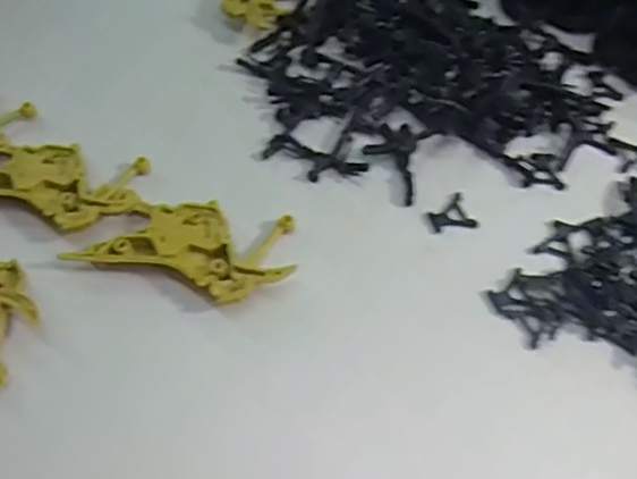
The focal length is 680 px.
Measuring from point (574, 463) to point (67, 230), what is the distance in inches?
9.79

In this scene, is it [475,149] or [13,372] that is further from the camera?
[475,149]

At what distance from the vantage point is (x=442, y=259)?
0.32m

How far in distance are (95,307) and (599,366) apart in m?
0.23

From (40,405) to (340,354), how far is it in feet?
0.44

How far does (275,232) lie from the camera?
32.5cm

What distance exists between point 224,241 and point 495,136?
0.14m

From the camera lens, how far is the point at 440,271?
31.8cm

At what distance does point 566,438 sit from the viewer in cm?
28.3

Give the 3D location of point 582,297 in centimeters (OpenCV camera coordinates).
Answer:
(11.6, 2.6, 29.9)

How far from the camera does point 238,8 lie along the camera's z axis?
1.270 feet

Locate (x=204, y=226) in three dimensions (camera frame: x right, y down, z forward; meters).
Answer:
(-0.054, -0.006, 0.321)

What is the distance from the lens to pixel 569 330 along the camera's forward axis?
29.8 centimetres

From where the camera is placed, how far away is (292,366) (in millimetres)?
308

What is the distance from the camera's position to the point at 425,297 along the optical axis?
31.4 centimetres

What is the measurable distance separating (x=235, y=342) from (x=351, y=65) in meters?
0.17

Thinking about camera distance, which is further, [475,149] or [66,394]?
[475,149]

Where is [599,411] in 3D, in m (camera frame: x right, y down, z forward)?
(0.117, 0.072, 0.284)

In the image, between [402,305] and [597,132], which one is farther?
[597,132]

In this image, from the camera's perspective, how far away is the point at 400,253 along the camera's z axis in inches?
12.71

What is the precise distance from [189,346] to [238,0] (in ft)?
0.66
